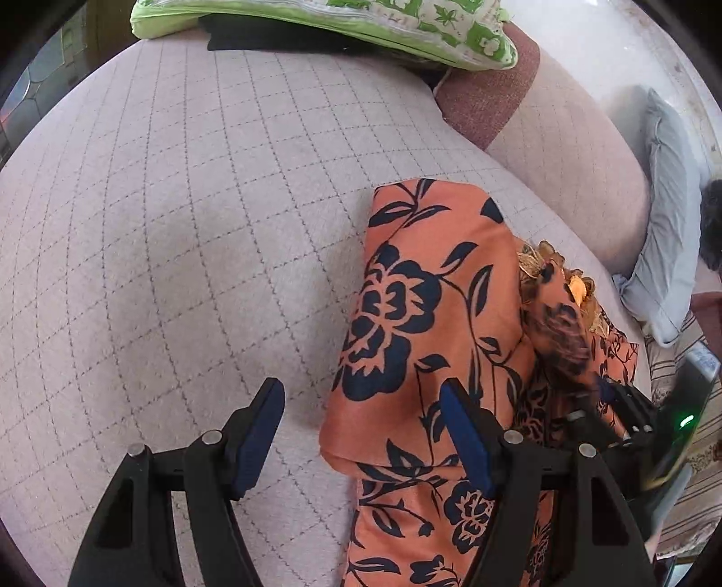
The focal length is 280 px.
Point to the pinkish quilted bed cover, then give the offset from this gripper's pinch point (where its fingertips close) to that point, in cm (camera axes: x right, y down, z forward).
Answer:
(180, 225), offset (-11.0, -8.7, 0.8)

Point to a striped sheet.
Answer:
(697, 446)

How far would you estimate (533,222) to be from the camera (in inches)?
12.24

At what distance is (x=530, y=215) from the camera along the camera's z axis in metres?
0.314

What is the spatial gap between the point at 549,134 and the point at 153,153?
0.498m

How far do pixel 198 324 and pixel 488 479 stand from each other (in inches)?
5.74

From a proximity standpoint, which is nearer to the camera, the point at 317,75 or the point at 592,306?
the point at 317,75

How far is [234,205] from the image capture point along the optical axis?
0.511 ft

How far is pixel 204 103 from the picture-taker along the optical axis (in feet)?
0.547

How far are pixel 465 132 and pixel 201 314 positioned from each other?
1.358 feet

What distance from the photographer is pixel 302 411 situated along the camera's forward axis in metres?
0.139

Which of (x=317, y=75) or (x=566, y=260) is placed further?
(x=566, y=260)

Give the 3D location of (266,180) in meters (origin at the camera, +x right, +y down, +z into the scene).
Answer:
(-0.065, -0.089, 0.169)

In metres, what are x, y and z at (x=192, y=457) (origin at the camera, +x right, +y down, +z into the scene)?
(-0.048, 0.042, 0.060)

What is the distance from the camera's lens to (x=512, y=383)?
0.142m

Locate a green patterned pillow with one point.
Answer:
(338, 26)

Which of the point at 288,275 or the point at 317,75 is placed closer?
the point at 288,275

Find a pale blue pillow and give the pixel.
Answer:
(667, 216)

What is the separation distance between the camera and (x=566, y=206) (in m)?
0.372

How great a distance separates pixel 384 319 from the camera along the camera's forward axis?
5.33 inches

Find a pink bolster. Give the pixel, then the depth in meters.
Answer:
[563, 171], 0.326 meters

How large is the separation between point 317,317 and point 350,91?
25.5 centimetres
